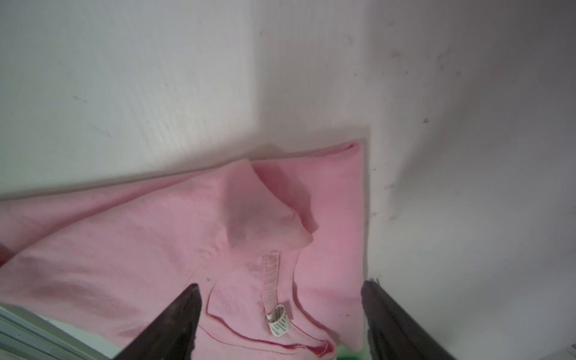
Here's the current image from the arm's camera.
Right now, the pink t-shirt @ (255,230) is 3 cm from the gripper tips.
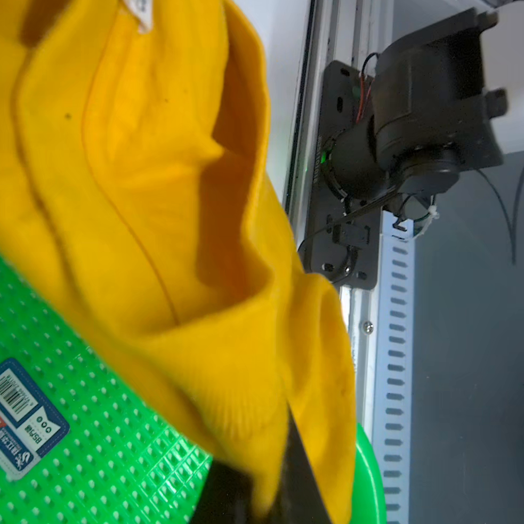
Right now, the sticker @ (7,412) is 19 cm from the gripper tips.
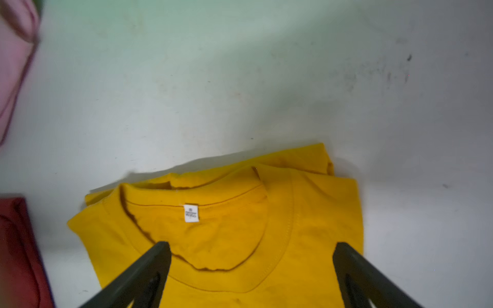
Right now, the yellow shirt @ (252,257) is 6 cm from the gripper tips.
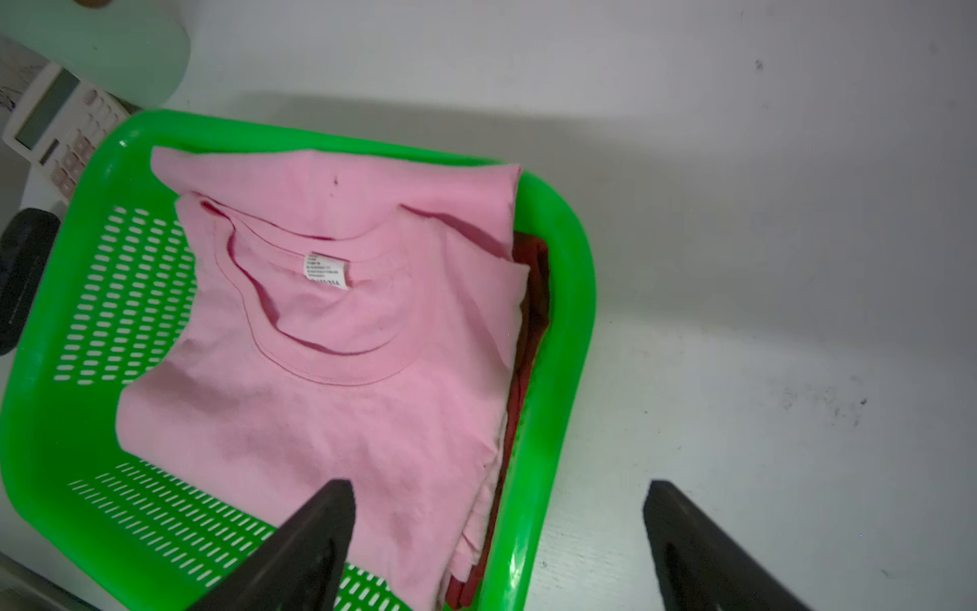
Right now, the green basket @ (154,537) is 24 cm from the gripper tips.
